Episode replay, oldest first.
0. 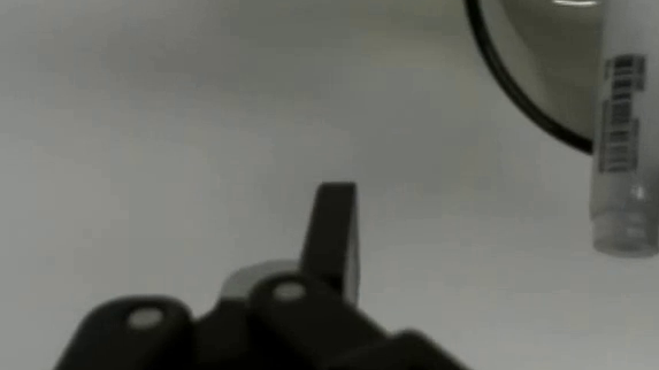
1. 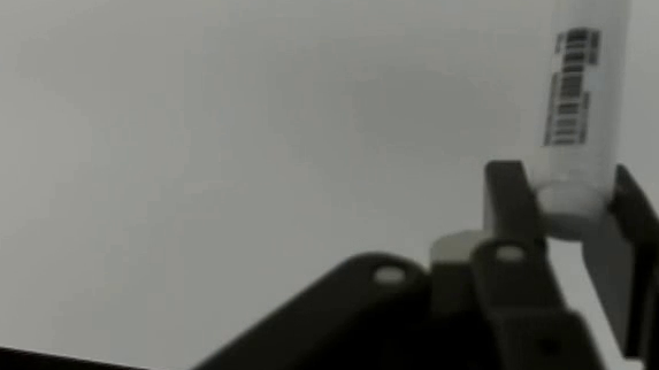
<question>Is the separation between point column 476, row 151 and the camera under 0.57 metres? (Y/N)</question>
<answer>Y.</answer>
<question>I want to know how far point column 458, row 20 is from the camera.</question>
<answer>0.350 metres.</answer>
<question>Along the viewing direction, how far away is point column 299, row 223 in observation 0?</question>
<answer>0.282 metres.</answer>
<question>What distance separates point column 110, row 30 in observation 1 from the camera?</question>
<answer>0.373 metres.</answer>
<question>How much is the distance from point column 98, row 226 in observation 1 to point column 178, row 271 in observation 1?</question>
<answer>0.044 metres.</answer>
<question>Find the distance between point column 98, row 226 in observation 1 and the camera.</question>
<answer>0.422 metres.</answer>
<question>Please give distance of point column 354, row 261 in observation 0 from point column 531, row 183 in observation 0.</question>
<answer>0.148 metres.</answer>
